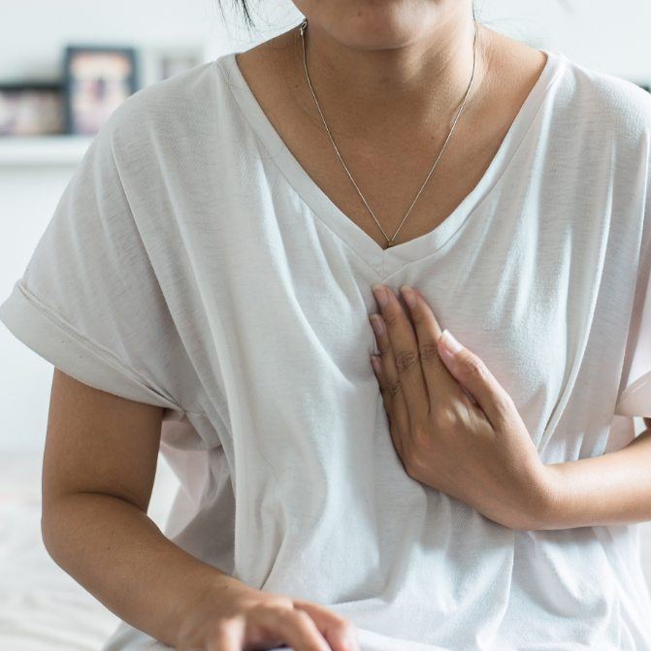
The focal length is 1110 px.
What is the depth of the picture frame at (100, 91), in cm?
265.8
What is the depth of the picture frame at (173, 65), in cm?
271.3
